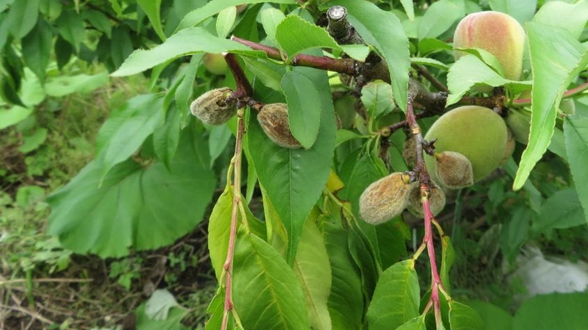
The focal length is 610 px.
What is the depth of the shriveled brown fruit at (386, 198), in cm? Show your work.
Opposite edges: (358, 212), (413, 184)
Real size: about 2.5 cm
Apparent size = sqrt((413 - 358)^2 + (212 - 184)^2) = 62 px
Depth = focal length * real size / apparent size = 610 * 2.5 / 62 = 24.6 cm
